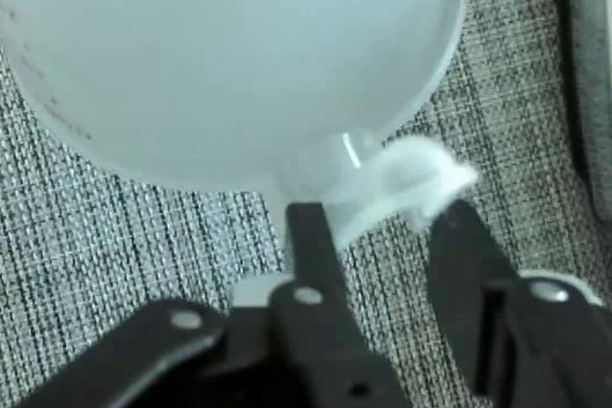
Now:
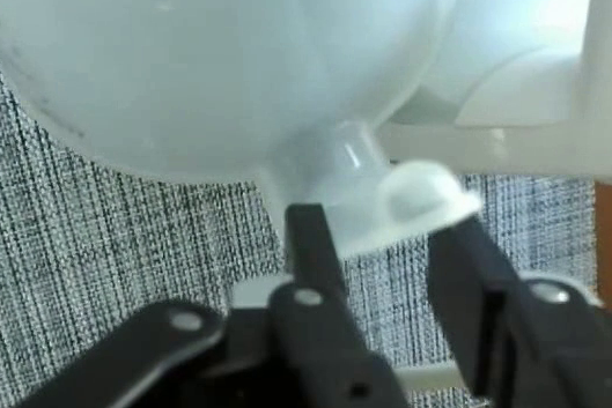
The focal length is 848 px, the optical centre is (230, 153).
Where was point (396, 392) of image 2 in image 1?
on the gripper
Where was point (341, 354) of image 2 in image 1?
on the gripper
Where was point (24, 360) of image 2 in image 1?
out of view
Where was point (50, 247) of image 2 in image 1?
out of view
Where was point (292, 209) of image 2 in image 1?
on the gripper
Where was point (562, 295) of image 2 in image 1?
on the gripper
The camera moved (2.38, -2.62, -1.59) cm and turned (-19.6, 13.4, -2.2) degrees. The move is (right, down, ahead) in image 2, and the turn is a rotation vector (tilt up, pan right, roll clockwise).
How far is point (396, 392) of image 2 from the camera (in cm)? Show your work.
Match in image 1: it moves with the camera, so can't triangulate
Depth by eye ≈ 9.7 cm
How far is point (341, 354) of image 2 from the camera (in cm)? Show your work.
Match in image 1: it moves with the camera, so can't triangulate
Depth by eye ≈ 10.6 cm
